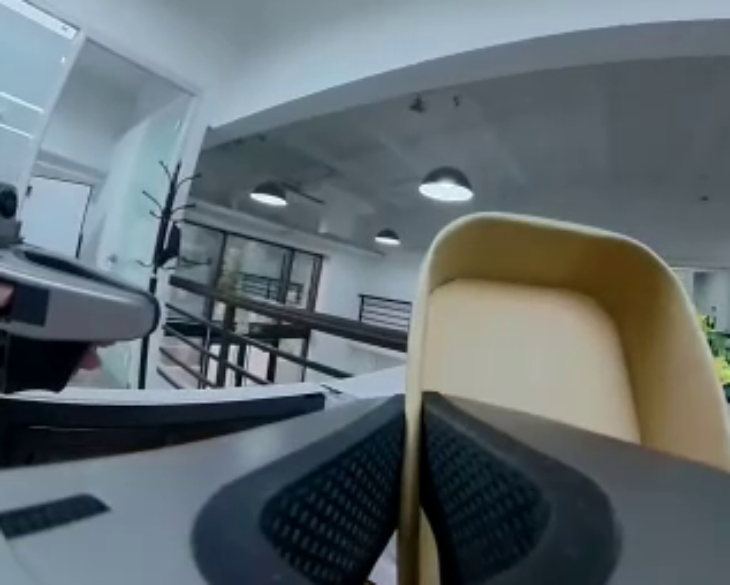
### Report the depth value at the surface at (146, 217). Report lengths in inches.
~93.8 inches

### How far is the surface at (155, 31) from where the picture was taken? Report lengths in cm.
~191.4 centimetres

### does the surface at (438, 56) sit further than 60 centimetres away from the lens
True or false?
True

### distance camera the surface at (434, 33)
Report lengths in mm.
~1282 millimetres

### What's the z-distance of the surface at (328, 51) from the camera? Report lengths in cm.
~174.6 centimetres

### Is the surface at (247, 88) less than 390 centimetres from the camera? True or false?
True

